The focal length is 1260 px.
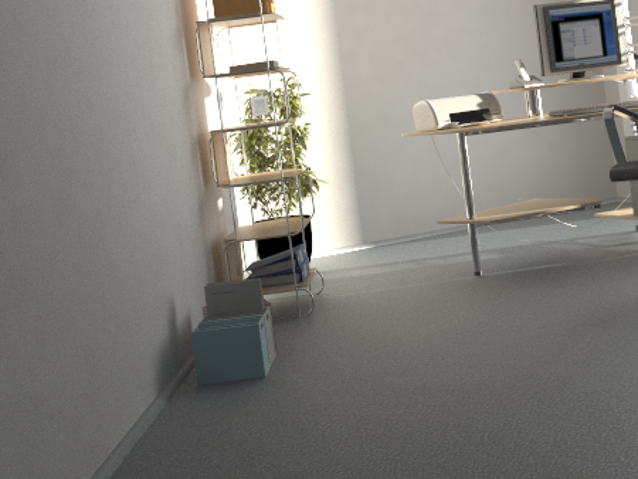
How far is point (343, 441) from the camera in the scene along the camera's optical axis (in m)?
3.63

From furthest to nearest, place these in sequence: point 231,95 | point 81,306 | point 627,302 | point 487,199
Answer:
point 487,199
point 231,95
point 627,302
point 81,306

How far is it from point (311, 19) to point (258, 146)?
1.13 m

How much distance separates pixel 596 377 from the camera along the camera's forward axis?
3.94 m

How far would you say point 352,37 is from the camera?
7751 millimetres

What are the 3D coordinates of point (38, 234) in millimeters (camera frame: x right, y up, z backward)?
(-714, 16, -3273)

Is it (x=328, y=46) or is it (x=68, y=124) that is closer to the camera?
(x=68, y=124)

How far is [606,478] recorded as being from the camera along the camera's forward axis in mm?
3006

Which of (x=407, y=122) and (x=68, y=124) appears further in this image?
(x=407, y=122)

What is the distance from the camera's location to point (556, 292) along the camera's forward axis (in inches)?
215

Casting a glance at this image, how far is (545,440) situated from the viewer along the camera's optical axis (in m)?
3.37

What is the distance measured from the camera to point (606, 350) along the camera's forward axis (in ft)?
14.0

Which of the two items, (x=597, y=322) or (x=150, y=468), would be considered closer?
(x=150, y=468)

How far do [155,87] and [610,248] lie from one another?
9.03 feet

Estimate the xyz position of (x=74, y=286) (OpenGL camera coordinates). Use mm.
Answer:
(-673, -127, -3543)

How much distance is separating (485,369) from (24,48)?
6.17 ft

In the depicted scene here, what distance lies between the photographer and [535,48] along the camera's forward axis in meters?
8.26

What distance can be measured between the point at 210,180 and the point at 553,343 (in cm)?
210

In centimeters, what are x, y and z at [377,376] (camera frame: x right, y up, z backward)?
(20, -47, -437)

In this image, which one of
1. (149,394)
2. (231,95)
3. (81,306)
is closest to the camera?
(81,306)

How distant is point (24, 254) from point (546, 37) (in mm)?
3961

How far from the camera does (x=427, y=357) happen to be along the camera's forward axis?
14.9 ft

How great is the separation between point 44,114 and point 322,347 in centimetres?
189
